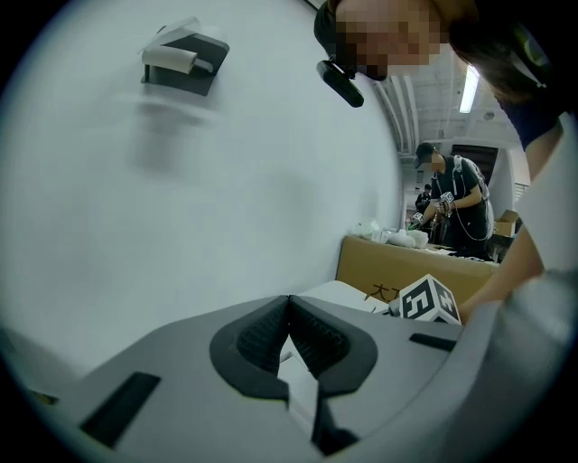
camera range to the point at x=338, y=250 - 76.3 cm.
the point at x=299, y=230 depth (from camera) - 52.3 cm.
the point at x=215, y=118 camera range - 26.7 cm.
